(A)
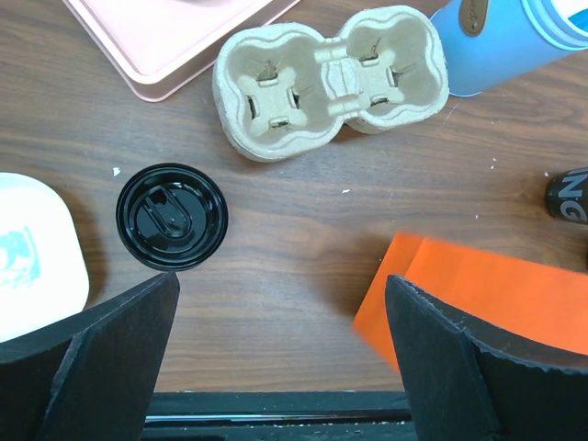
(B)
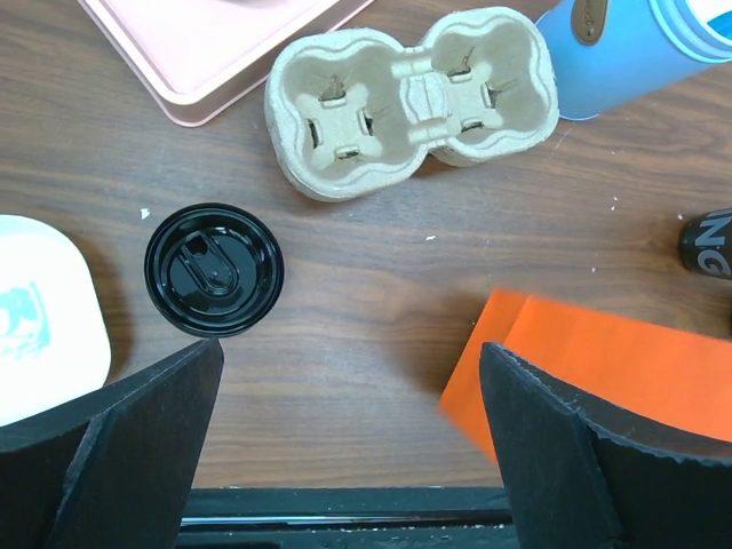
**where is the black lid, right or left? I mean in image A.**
left

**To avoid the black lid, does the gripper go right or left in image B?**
right

